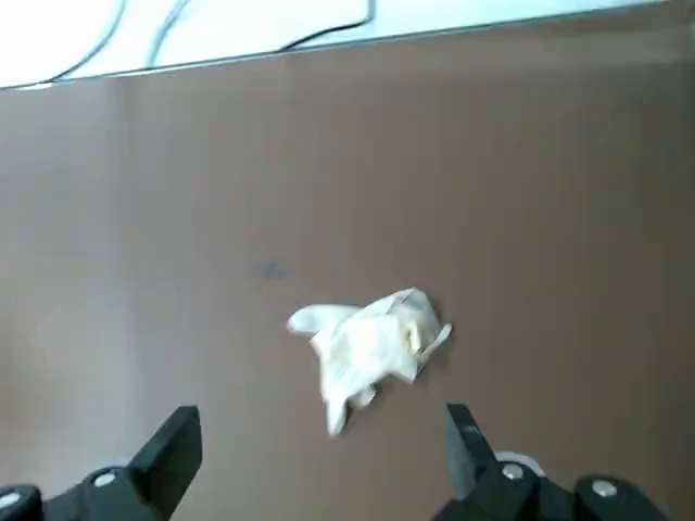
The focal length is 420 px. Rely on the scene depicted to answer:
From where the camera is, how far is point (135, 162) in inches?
19.75

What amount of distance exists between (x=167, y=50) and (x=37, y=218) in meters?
0.273

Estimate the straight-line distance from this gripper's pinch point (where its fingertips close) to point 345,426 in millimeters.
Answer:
376

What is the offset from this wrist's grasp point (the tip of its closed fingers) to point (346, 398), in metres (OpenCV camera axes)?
(0.006, 0.107, 0.341)

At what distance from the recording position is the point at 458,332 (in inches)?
19.90

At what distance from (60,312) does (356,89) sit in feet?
1.459

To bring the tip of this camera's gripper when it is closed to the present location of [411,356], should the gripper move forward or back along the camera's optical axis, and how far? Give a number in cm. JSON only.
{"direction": "forward", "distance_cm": 32.6}

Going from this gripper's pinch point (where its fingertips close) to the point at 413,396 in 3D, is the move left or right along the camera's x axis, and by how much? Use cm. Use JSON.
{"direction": "right", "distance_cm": 8.6}

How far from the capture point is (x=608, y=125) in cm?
50.8

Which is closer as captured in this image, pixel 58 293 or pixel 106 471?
pixel 106 471

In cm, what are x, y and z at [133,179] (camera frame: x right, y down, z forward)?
(-25.9, -9.9, 50.1)

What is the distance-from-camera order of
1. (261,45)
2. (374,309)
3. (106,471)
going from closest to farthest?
1. (106,471)
2. (374,309)
3. (261,45)

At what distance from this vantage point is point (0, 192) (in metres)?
0.499

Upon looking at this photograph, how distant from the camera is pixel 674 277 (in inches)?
19.99

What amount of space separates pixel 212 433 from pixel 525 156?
19.79 inches

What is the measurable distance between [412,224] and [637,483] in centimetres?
41.6

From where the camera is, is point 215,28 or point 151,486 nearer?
point 151,486

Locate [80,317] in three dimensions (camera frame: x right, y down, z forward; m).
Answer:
(-0.321, 0.066, 0.499)

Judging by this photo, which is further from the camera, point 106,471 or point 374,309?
point 374,309

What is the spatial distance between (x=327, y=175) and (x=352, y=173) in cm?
3.0

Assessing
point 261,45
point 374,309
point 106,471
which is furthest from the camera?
point 261,45

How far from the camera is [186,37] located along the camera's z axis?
560 mm

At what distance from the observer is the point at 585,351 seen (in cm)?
50.6

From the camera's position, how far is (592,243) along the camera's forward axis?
50.7 cm

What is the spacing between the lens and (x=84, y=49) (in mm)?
560

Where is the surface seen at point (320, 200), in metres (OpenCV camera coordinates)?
(-0.033, -0.074, 0.504)

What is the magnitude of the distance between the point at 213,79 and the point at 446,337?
16.45 inches
